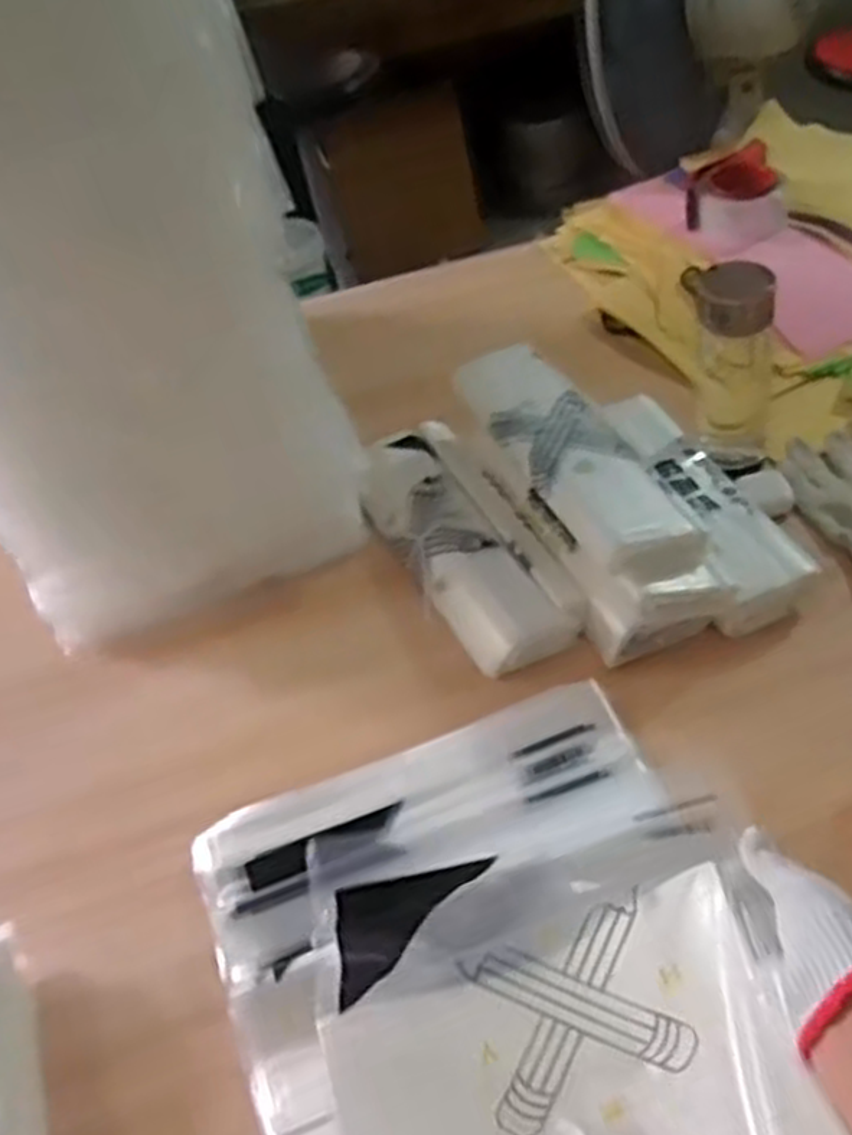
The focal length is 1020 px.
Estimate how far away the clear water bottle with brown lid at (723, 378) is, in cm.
89.6
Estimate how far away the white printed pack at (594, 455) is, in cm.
83.9
